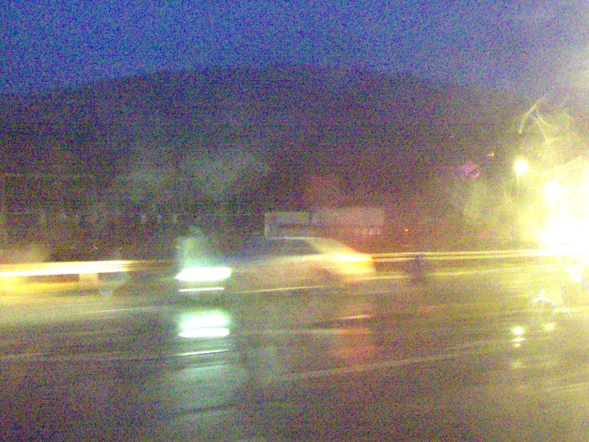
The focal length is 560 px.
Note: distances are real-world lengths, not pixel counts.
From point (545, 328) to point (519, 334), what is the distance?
2.84 feet

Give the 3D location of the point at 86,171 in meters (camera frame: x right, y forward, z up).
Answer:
(-24.48, 65.34, 5.56)

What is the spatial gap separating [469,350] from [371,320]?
2535 mm

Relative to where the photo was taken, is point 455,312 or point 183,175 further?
point 183,175

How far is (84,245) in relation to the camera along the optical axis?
1921cm

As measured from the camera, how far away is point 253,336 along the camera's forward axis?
810 centimetres

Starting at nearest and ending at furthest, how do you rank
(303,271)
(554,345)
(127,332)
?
(554,345) < (127,332) < (303,271)

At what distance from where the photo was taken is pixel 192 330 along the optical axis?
28.1ft

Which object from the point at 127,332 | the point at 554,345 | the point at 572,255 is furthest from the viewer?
the point at 572,255

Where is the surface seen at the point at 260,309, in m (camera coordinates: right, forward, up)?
(-0.65, 10.67, -1.63)

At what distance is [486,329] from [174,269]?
1381cm

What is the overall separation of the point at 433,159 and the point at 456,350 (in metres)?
4.21

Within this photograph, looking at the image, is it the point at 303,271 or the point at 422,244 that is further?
the point at 303,271

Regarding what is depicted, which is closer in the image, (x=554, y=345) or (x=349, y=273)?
(x=554, y=345)

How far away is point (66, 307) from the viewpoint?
10668 mm

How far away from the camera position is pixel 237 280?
12.4 meters

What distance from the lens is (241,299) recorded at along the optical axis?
12.4m

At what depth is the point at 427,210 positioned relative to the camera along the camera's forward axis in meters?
10.4

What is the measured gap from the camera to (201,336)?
319 inches

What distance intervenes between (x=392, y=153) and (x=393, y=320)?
3.00 m

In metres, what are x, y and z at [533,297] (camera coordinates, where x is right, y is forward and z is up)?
(4.99, 11.73, -1.55)

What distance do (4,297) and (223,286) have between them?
573 cm

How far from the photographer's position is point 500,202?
35058mm
